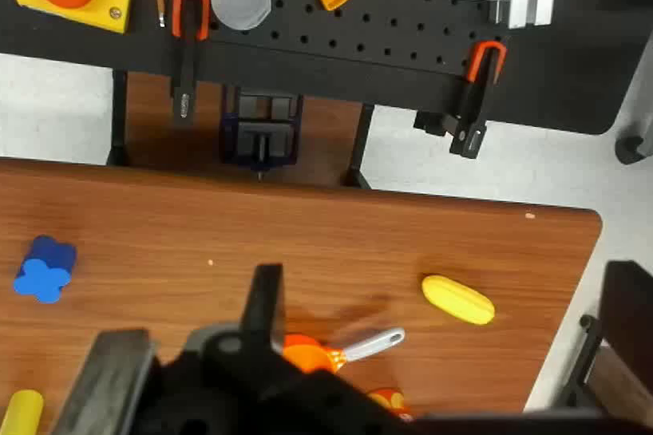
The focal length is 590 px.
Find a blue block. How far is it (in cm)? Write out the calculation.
Pixel: (47, 266)
Edge pixels: (35, 295), (58, 243)
Span in the image = √((58 - 35)² + (295 - 243)²) = 57 px
Real span ≈ 4.6 cm
Distance = focal length × real span / span in the image = 590 × 4.6 / 57 = 47.6 cm
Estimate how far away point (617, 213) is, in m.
1.506
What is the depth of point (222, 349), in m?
0.112
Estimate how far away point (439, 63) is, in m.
0.526
